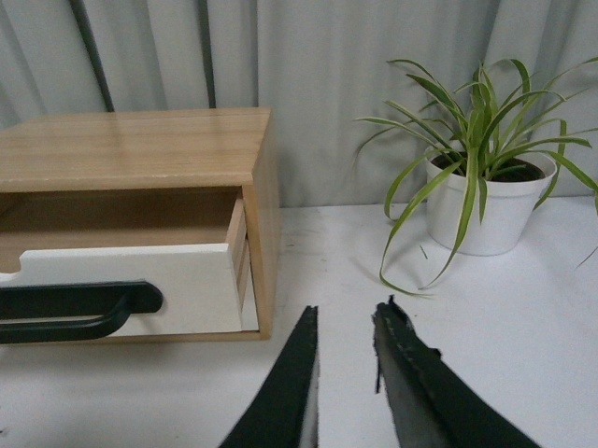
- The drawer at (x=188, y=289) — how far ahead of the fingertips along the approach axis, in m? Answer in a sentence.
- Depth-wise, along the approach, the drawer at (x=188, y=289) lies in front of the fingers by 0.131 m.
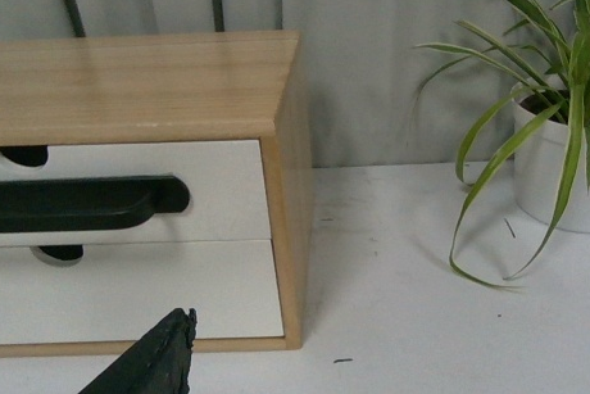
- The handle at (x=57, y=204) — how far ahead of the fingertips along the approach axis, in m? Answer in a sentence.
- Depth-wise, along the approach, the handle at (x=57, y=204) lies in front of the fingers by 0.211 m.
